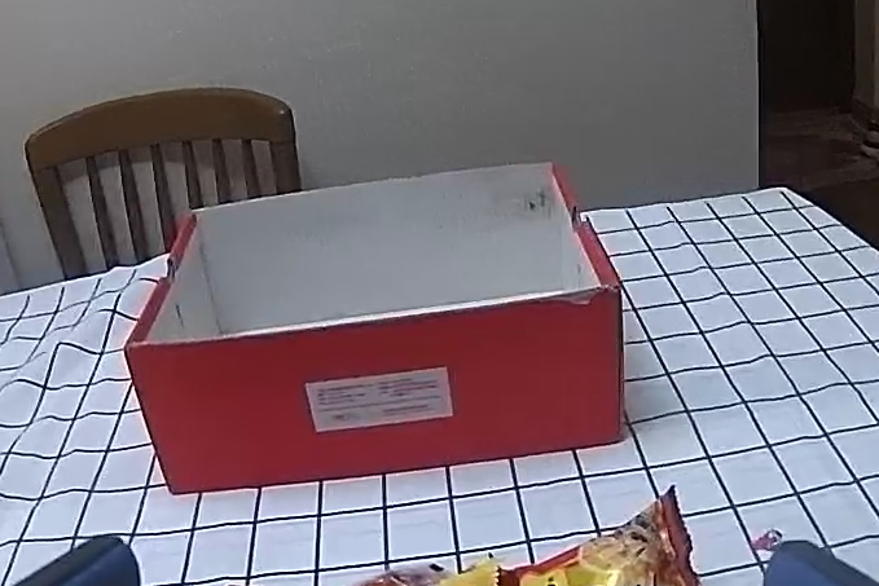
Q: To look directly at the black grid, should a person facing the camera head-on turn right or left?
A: left
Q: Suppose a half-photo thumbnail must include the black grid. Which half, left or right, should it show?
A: right
